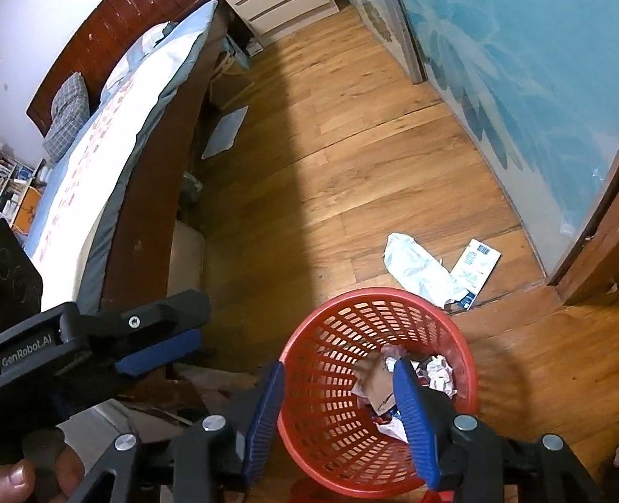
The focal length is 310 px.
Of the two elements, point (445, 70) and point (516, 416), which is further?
point (445, 70)

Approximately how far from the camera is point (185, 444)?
0.217 ft

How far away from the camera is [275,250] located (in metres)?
0.84

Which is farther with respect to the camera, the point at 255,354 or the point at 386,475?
the point at 255,354

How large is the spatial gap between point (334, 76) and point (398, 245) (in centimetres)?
80.9

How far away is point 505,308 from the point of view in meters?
0.51

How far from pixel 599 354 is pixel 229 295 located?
93.5 cm

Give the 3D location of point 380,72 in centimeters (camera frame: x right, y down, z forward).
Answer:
(23.8, -66.5, 97.3)

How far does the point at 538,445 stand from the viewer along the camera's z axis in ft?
0.18

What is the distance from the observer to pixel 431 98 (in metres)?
0.81

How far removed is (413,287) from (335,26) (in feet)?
4.87

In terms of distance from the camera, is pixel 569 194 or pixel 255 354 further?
pixel 255 354

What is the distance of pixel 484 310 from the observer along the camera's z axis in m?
0.53

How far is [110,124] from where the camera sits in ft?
2.42

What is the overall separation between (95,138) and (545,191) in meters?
1.28

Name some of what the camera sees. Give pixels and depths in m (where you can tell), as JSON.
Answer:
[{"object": "red mesh trash basket", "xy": [322, 341]}, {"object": "white plastic wrapper", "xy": [414, 261], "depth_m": 0.636}, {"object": "bed", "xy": [137, 113], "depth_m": 0.569}, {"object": "printed packet", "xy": [477, 264], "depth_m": 0.569}, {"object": "blue flower", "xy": [536, 48]}]

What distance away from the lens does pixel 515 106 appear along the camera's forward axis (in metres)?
0.37

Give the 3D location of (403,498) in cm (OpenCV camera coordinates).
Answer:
(17.7, 48.5, 44.4)
